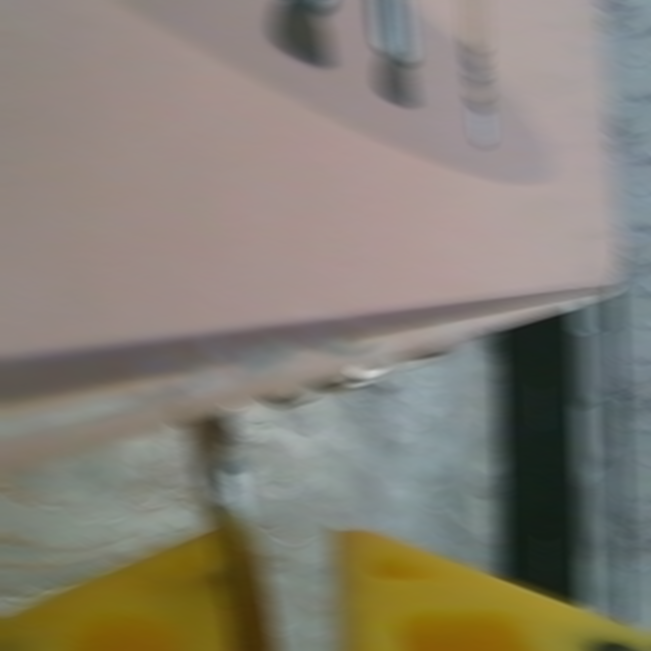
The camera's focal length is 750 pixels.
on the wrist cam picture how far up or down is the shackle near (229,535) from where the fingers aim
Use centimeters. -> up: 2.1
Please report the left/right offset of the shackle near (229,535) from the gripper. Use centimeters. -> left: 0.7
